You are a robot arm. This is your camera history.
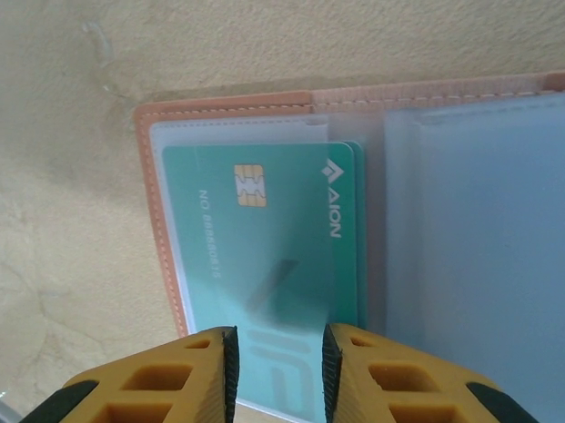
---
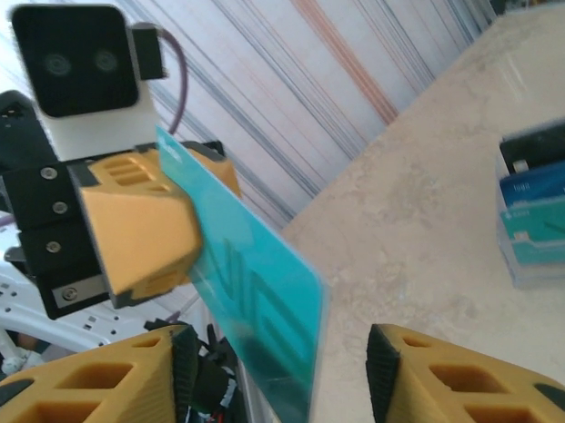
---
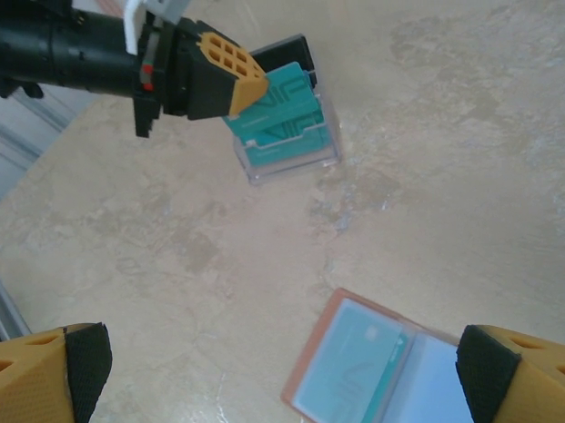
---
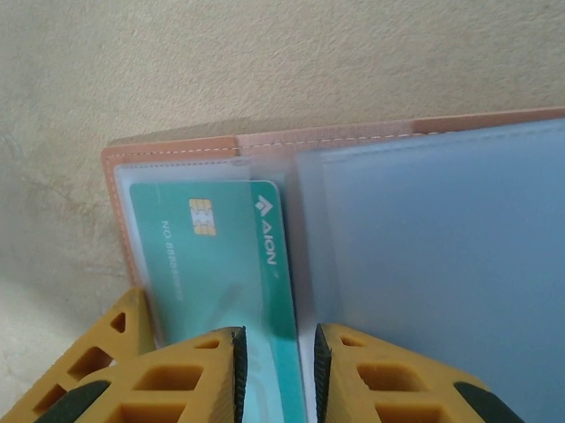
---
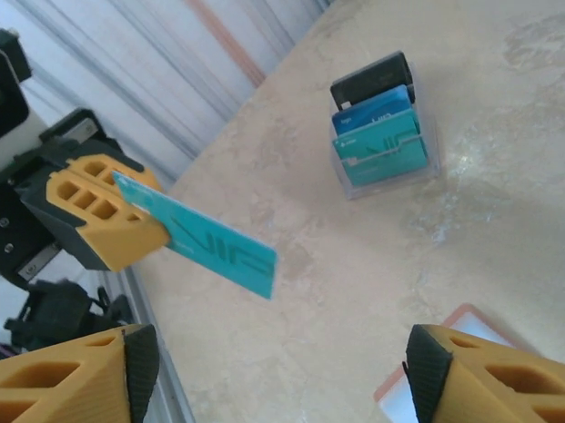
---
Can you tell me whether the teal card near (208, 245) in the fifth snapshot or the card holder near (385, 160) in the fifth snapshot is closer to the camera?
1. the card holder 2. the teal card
2.
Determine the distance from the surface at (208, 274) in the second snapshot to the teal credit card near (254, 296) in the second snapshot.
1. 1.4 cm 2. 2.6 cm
2.
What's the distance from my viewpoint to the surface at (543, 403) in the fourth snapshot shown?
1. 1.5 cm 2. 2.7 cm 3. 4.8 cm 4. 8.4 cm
4.
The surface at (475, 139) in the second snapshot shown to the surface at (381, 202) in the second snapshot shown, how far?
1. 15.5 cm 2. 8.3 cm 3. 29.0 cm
1.
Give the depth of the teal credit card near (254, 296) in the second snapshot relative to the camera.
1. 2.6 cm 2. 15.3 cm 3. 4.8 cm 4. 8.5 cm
4.
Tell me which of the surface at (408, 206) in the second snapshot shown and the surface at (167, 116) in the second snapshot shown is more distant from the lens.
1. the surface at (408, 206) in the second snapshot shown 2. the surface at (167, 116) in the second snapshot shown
2.
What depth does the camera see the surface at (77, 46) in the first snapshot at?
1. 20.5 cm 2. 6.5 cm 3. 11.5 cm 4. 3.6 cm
3.
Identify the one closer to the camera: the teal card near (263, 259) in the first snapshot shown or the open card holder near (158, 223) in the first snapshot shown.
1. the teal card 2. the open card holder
1.
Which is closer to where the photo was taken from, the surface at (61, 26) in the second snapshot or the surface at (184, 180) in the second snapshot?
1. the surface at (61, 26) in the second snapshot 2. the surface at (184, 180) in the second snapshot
2.
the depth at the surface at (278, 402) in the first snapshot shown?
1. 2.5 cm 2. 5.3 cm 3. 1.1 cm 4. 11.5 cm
4.
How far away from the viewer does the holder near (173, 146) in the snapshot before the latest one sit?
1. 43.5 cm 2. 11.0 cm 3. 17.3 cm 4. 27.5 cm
2.
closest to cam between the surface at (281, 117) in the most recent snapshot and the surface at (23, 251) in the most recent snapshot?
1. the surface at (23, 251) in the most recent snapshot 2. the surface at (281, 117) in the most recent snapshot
1.
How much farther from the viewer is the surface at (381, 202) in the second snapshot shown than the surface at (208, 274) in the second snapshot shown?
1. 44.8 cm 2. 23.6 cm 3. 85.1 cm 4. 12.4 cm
1.
